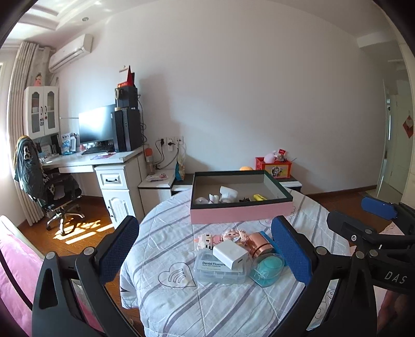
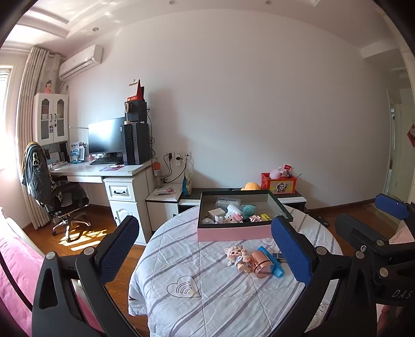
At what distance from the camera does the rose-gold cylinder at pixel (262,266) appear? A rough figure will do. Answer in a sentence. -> I'd estimate 0.3 m.
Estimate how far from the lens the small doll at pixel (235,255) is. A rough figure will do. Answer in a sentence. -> I'd estimate 0.3 m.
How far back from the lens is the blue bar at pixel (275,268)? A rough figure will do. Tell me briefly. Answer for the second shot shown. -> 0.3 m.
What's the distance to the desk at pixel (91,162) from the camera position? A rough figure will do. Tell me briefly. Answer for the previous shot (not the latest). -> 1.1 m.
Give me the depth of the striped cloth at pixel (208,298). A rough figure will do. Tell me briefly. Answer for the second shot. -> Somewhere near 0.2 m.
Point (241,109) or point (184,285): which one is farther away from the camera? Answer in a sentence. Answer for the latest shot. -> Point (241,109) is deeper.
